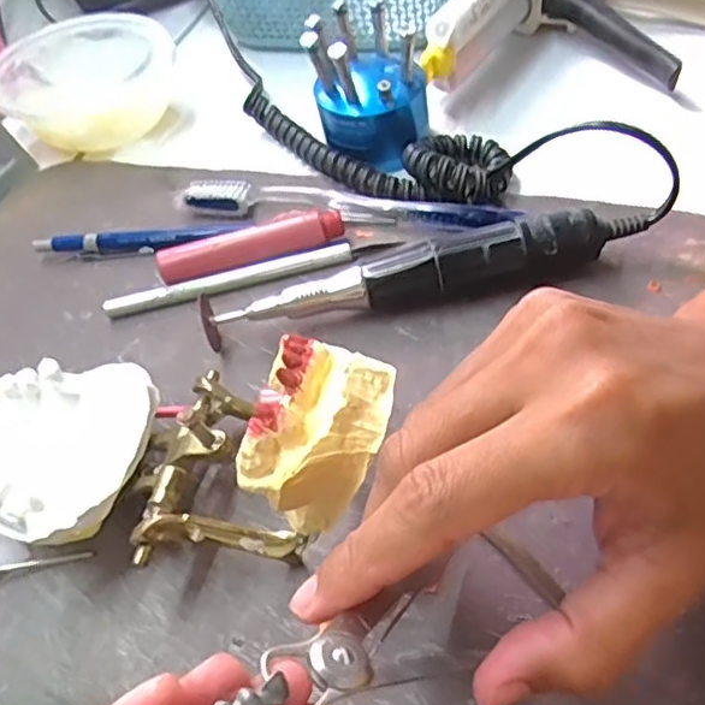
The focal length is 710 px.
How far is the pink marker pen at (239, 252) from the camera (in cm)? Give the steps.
Edge pixels: (157, 269), (342, 222)
True size parallel to the image plane: about 9.1 cm
Size in pixels = sqrt((342 - 157)^2 + (269 - 222)^2) = 191 px
Distance from the camera = focal length * true size / size in pixels = 710 * 9.1 / 191 = 33.8 cm
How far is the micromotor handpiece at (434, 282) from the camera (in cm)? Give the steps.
Edge pixels: (203, 314), (660, 220)
True size parallel to the image plane: about 20.4 cm
Size in pixels = sqrt((660 - 203)^2 + (314 - 220)^2) = 467 px
Distance from the camera = focal length * true size / size in pixels = 710 * 20.4 / 467 = 31.0 cm
